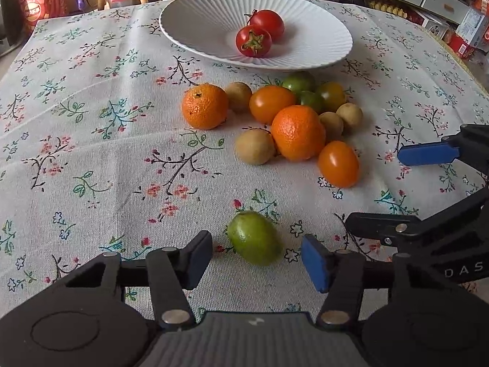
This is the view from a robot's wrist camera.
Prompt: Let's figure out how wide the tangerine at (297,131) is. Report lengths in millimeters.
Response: 35 mm

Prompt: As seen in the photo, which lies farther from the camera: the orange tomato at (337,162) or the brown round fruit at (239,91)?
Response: the brown round fruit

